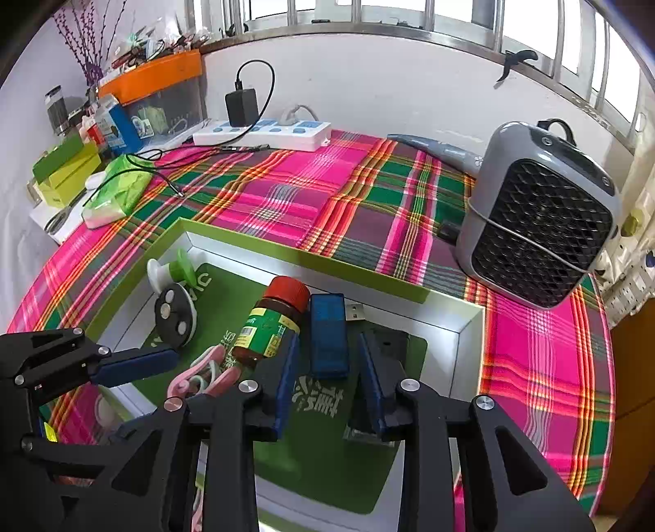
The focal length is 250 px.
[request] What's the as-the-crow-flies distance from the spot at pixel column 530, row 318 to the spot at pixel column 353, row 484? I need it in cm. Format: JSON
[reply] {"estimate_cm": 18.7}
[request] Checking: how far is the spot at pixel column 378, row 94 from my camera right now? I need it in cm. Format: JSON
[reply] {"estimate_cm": 40.2}
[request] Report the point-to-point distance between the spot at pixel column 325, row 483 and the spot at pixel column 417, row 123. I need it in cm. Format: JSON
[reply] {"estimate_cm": 55.9}
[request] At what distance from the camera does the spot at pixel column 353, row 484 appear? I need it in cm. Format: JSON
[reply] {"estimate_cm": 10.0}
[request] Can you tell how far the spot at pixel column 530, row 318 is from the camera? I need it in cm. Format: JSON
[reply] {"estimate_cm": 16.0}
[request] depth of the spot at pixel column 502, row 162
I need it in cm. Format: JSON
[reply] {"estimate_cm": 11.4}
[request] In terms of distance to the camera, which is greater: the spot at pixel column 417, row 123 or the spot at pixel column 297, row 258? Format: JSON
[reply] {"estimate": "spot at pixel column 417, row 123"}
